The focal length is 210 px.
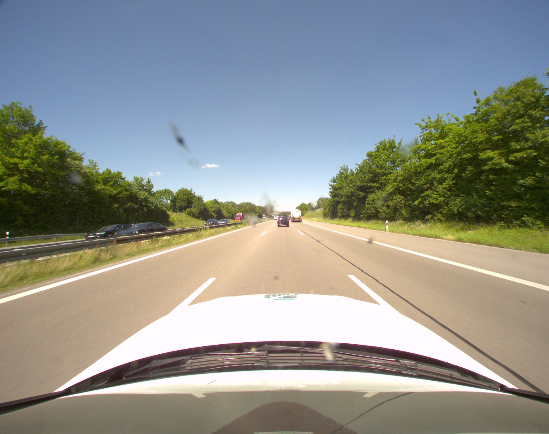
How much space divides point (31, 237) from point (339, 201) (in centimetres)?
5051

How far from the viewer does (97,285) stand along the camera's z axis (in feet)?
15.6

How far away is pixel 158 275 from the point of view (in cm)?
550

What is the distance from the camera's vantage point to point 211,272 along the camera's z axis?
5725 mm

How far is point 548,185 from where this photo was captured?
10.7 m

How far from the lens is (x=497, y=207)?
1339 cm

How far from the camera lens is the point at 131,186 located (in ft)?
140

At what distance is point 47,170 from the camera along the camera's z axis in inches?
947

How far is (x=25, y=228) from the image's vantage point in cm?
2370

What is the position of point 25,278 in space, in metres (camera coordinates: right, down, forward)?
(-6.66, 1.62, 5.41)

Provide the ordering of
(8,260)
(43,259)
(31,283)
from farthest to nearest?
(43,259) > (8,260) > (31,283)

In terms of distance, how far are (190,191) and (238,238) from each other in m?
72.7

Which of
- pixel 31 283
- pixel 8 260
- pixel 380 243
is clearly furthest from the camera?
pixel 380 243

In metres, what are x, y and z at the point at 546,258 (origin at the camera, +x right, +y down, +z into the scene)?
(8.83, 1.39, 6.77)

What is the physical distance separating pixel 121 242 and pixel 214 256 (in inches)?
191

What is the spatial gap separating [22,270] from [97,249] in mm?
2529

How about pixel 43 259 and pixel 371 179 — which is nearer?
pixel 43 259

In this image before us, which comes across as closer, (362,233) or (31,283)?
(31,283)

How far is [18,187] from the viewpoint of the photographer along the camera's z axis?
20.9 meters

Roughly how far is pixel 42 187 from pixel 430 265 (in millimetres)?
40038

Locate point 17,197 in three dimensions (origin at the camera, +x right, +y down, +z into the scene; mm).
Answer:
(-30530, -2145, 23996)

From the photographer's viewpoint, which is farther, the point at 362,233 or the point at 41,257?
the point at 362,233

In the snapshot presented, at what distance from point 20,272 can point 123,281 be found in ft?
9.49
